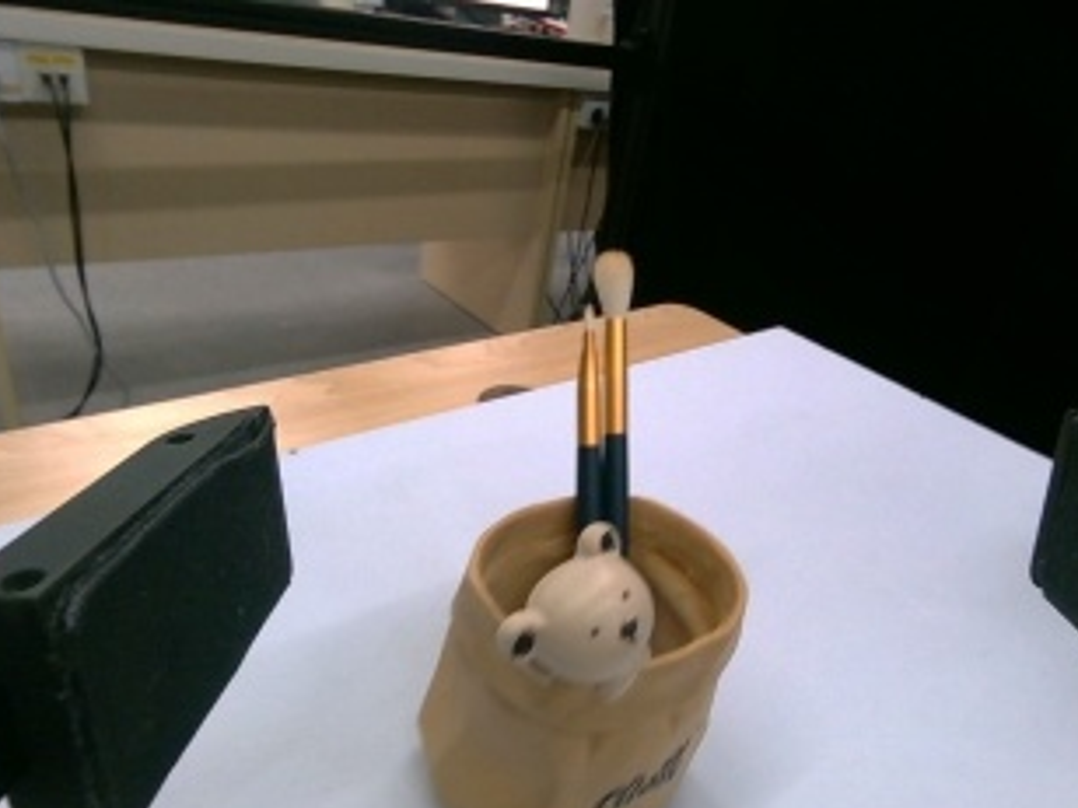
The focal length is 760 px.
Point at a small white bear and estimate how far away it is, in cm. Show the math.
Pixel: (579, 634)
Opposite edges: (544, 679), (636, 574)
Size in the image = √((636 − 544)² + (679 − 574)²) = 140 px
Physical size ≈ 3.1 cm
Depth = focal length × physical size ÷ size in the image = 760 × 3.1 ÷ 140 = 16.8 cm
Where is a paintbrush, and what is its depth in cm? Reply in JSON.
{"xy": [621, 274], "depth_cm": 23.5}
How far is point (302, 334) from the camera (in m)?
1.96
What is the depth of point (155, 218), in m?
1.36
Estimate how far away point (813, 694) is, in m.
0.28
